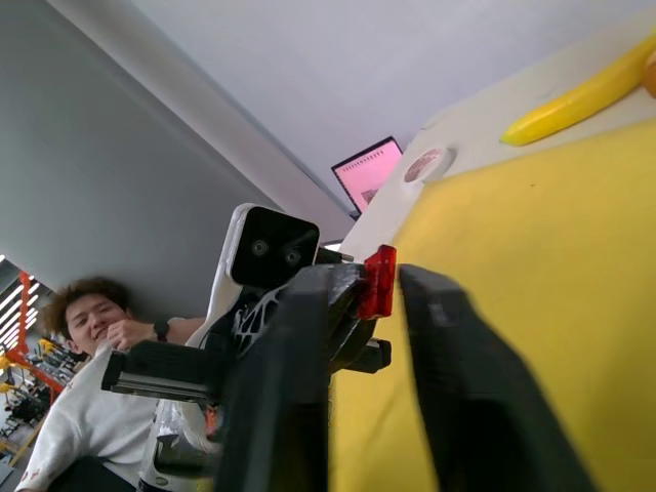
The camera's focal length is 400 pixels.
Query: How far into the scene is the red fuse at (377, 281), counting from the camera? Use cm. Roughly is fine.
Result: 10cm
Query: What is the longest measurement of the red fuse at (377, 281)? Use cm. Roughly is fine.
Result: 2cm
